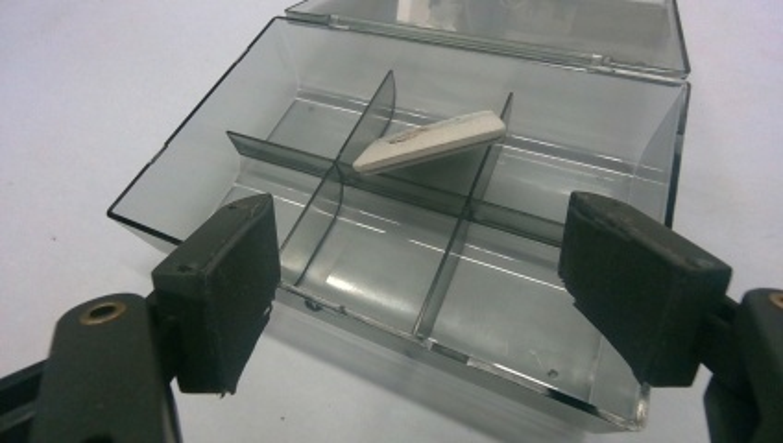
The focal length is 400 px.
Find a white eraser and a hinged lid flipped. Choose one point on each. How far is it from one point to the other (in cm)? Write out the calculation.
White eraser: at (421, 143), depth ≈ 15.0 cm
Hinged lid flipped: at (612, 34), depth ≈ 22.7 cm
Difference in the image plane ≈ 13.8 cm
Depth difference = 22.7 − 15.0 = 7.7 cm
Distance = √(difference in the image plane² + depth difference²) = √(13.8² + 7.7²) = 15.8 cm
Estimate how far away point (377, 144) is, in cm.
17.4
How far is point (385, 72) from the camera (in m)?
0.200
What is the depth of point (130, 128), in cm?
23.7
